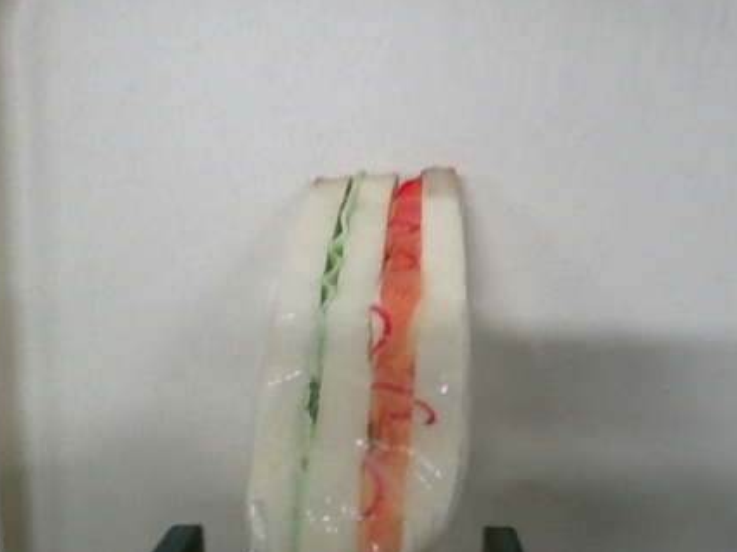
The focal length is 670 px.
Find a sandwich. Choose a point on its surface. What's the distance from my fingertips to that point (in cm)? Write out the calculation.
Where the fingertips would meet: at (347, 551), depth ~ 16.3 cm
Sandwich: at (364, 431), depth ~ 15.7 cm
Forward = object depth - fingertip depth = 15.7 - 16.3 = -0.6 cm
Right of the fingertips ~ 0.4 cm
Down from the fingertips ~ -3.0 cm
Total distance = sqrt(forward**2 + right**2 + down**2) = sqrt((-0.6)**2 + 0.4**2 + (-3.0)**2) = 3.1 cm
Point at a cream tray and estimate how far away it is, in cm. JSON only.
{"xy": [670, 172], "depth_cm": 21.2}
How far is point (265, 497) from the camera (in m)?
0.148
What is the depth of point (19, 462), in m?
0.238
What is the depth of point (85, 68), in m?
0.216
